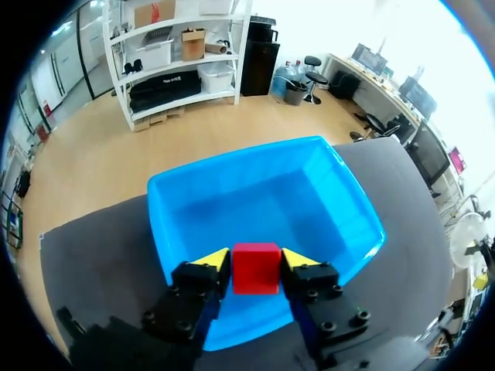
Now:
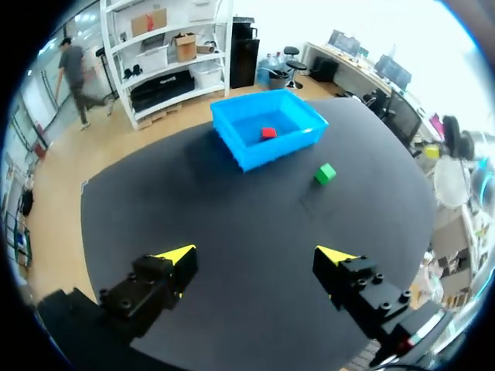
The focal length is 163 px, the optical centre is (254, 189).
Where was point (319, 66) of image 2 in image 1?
[339, 81]
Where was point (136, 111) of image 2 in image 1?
[134, 112]
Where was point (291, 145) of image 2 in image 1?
hidden
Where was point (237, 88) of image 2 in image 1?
[248, 96]
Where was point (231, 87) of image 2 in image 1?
[242, 95]
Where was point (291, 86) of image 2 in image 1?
[308, 99]
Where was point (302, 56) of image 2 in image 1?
[323, 68]
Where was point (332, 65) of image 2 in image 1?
[353, 81]
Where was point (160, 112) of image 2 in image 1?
[160, 115]
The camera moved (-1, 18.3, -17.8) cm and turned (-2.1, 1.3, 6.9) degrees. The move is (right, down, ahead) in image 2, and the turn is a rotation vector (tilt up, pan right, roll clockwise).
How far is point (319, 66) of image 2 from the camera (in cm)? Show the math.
Same point in image 1: (339, 81)
Lens distortion: too large to triangulate
Depth ≈ 196.6 cm
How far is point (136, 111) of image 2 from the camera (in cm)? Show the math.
Same point in image 1: (134, 112)
Lens distortion: too large to triangulate
Depth ≈ 120.6 cm
